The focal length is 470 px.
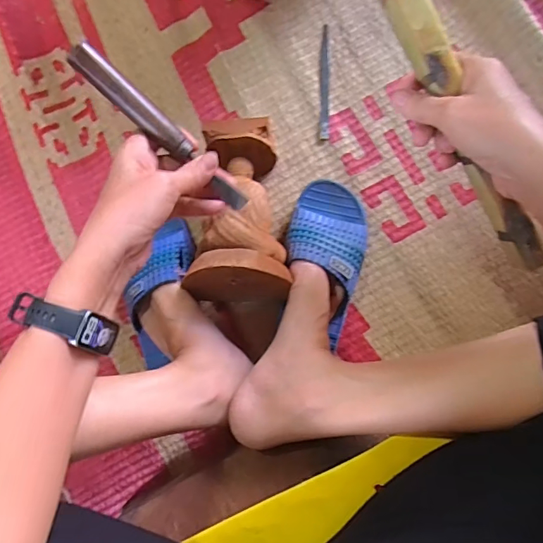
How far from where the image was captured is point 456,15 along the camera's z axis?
0.538 meters

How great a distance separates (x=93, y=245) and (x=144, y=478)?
35.0 centimetres

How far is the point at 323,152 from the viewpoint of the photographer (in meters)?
0.548

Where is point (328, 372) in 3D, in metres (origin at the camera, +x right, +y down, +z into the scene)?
(0.050, 0.088, 0.408)

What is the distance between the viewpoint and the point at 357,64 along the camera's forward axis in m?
0.556

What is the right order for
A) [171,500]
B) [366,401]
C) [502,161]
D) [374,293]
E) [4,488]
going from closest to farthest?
[4,488] → [502,161] → [366,401] → [171,500] → [374,293]

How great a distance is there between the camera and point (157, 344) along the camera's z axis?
52.6cm

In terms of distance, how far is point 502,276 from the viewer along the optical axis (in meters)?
0.513

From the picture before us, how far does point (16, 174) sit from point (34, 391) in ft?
1.320

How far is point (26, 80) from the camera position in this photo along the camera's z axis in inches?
22.80

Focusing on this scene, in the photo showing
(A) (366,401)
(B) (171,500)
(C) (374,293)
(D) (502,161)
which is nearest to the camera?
(D) (502,161)

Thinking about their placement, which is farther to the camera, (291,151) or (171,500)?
(291,151)

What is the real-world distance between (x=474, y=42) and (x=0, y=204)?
600mm

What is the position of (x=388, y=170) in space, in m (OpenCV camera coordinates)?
(0.135, -0.117, 0.538)

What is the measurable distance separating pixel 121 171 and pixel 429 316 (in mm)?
359

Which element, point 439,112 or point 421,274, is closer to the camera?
point 439,112

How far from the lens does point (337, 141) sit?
0.546 meters

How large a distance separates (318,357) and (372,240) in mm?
179

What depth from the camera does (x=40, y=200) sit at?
57.9 centimetres

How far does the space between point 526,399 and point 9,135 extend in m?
0.630

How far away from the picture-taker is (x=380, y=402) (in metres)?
0.396

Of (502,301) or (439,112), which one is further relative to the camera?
(502,301)

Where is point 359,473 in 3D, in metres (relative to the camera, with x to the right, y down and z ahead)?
(0.078, 0.179, 0.414)
